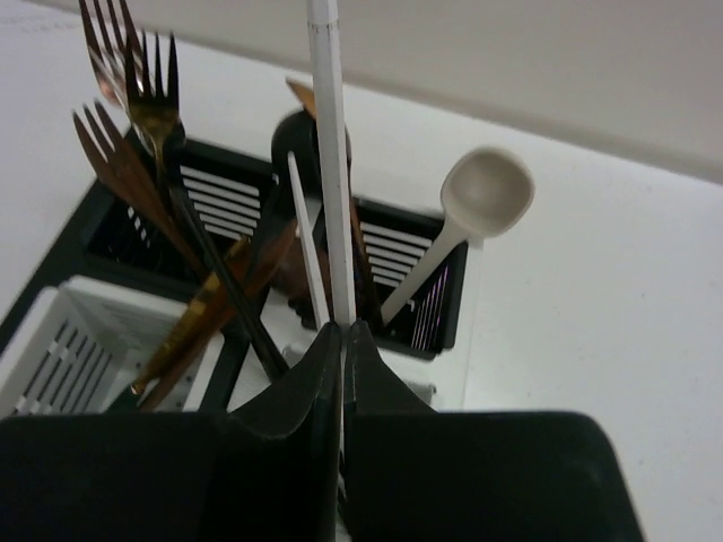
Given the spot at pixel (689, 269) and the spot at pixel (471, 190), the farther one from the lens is the spot at pixel (689, 269).
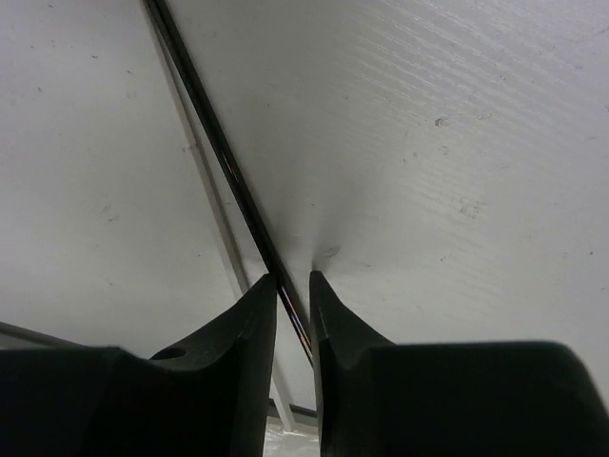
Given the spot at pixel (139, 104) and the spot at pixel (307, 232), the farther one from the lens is the spot at pixel (307, 232).
